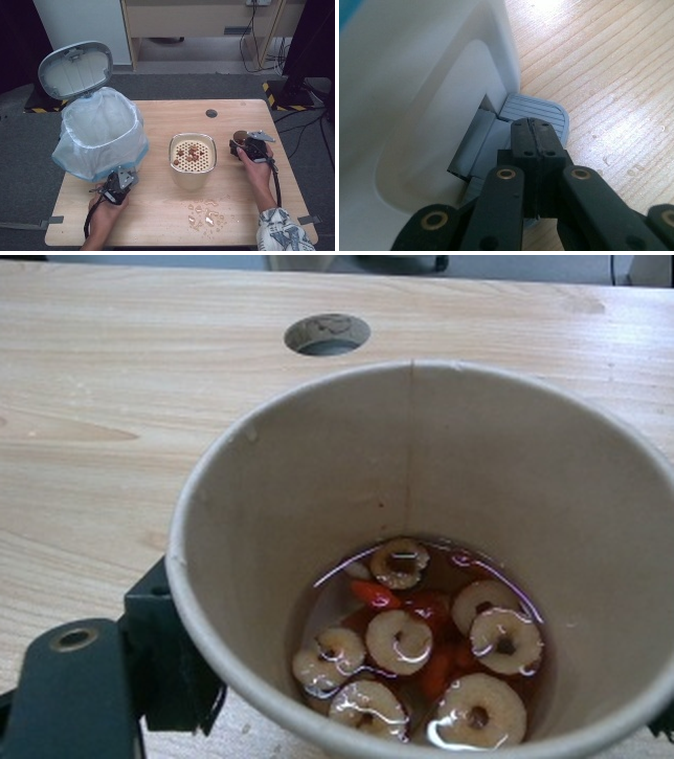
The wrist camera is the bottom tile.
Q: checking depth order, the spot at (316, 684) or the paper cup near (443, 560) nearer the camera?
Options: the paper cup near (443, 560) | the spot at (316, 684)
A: the spot at (316, 684)
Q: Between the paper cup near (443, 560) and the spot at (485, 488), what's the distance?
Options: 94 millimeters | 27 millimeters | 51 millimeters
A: 27 millimeters
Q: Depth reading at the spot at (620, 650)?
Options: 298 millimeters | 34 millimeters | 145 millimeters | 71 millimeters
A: 71 millimeters
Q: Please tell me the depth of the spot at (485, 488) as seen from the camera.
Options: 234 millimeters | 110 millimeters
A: 110 millimeters
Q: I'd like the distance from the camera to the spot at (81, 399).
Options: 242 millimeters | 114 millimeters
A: 242 millimeters
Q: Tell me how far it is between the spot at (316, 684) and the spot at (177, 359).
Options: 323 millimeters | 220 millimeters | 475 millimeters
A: 220 millimeters
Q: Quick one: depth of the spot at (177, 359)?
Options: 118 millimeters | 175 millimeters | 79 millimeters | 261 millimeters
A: 261 millimeters
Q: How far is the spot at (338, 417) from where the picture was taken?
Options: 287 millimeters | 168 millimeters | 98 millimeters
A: 98 millimeters
